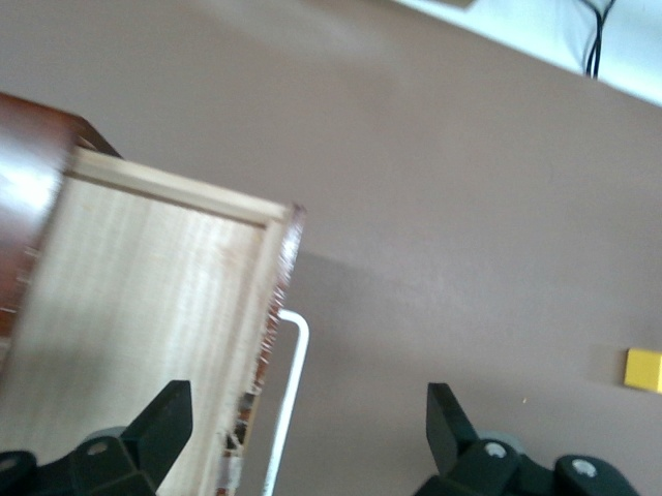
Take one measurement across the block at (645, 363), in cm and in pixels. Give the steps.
True size ≈ 5.3 cm
Edge pixels: (642, 388), (647, 350)
Size in pixels = sqrt((647 - 642)^2 + (388 - 350)^2) = 38 px
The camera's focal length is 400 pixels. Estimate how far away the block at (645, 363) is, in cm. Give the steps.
Depth = focal length * true size / size in pixels = 400 * 5.3 / 38 = 55.8 cm
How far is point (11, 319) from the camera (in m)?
0.23
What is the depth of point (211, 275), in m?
0.34
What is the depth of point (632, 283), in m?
0.58
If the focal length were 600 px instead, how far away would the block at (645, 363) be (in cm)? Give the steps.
Depth = focal length * true size / size in pixels = 600 * 5.3 / 38 = 83.7 cm
